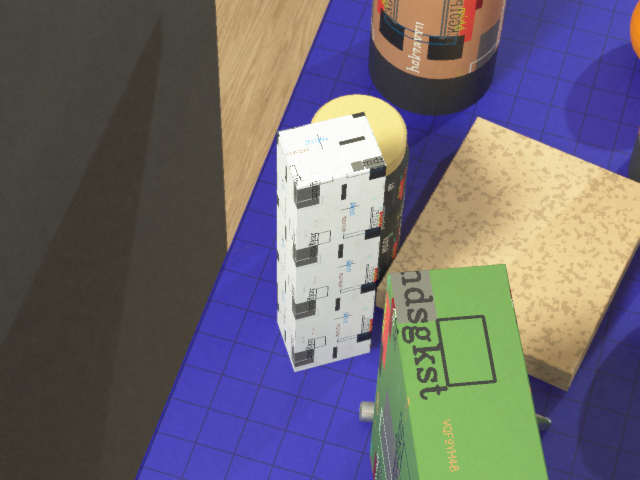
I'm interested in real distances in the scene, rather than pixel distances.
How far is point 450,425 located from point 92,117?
60.0cm

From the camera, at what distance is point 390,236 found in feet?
3.348

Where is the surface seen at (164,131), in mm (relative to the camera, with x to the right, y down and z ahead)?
(-142, -99, 1520)

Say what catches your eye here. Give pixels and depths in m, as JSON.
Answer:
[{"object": "box", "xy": [328, 238], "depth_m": 0.906}]

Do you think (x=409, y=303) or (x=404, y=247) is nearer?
(x=409, y=303)

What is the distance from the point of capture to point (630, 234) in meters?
1.056

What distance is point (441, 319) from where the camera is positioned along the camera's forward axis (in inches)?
31.82

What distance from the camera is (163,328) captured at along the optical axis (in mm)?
1724

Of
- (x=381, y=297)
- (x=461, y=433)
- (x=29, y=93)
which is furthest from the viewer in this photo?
(x=29, y=93)

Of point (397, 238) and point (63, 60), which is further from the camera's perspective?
point (63, 60)

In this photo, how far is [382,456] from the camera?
0.919 meters

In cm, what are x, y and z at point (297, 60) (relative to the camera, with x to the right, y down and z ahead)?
(-3.2, -25.4, 235.4)

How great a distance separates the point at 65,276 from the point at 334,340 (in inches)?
15.64

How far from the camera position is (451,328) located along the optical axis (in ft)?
2.643

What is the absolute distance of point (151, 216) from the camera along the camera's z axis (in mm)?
1555

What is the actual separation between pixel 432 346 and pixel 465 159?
1.007ft

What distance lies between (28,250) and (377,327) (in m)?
0.318

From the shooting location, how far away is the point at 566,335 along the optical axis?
1.014 metres
